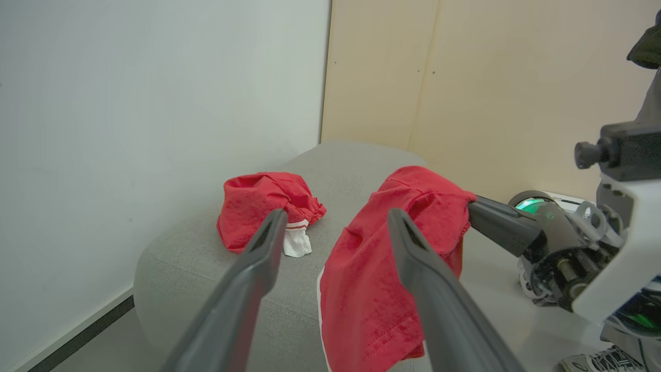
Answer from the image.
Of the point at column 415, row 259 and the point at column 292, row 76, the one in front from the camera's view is the point at column 415, row 259.
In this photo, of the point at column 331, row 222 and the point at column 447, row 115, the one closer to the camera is the point at column 331, row 222.
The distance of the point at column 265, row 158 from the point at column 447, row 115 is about 949 millimetres.
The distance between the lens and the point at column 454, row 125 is 1306 millimetres.
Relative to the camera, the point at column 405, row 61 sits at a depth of 1277 millimetres.
